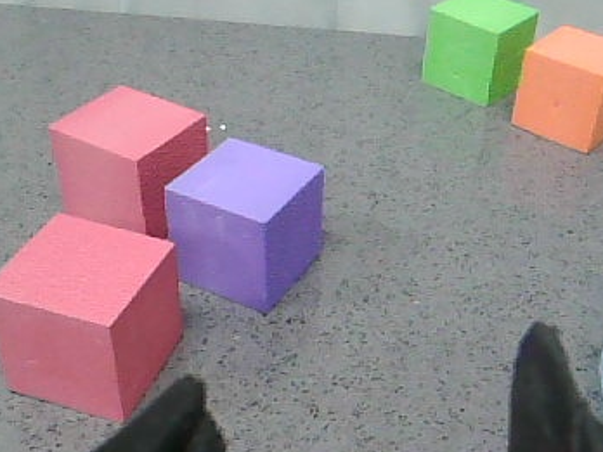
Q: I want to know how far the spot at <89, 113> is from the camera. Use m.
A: about 0.493 meters
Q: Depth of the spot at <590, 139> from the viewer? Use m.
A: about 0.575 meters
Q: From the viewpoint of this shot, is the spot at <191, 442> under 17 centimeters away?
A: yes
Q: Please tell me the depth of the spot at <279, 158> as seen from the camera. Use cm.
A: about 46.0 centimeters
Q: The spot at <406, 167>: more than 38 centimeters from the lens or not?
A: yes
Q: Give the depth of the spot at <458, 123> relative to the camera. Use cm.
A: about 61.4 centimeters
